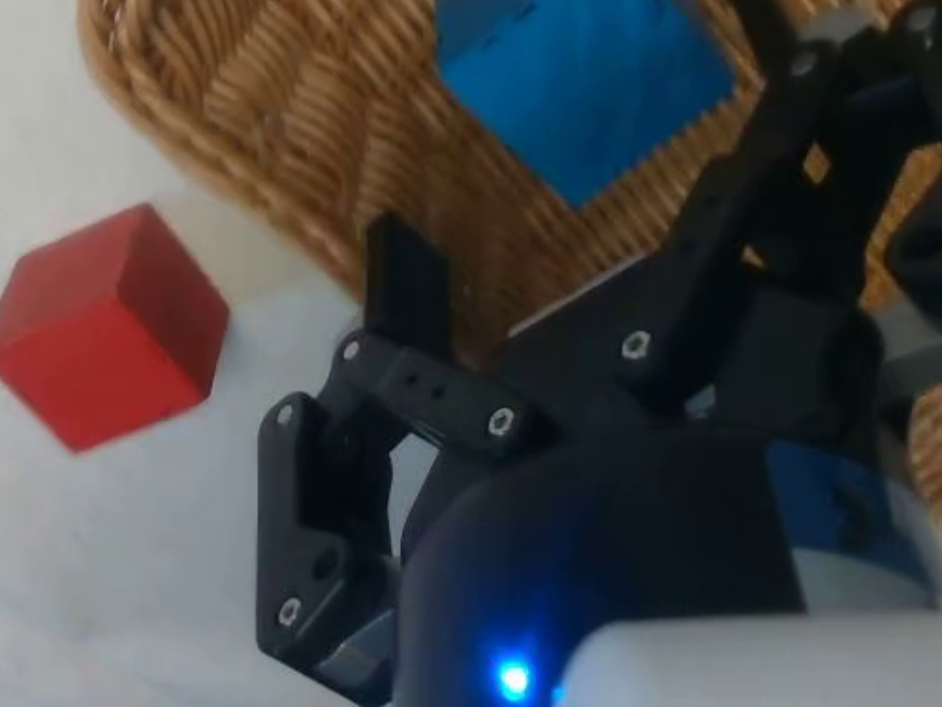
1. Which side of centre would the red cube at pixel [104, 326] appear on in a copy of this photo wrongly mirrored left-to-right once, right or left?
right
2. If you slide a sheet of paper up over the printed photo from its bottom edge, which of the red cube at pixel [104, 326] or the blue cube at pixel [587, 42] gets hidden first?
the red cube
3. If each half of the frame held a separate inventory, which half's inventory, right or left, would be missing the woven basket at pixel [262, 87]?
right
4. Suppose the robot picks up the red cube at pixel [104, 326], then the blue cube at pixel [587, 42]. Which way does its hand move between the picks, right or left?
right
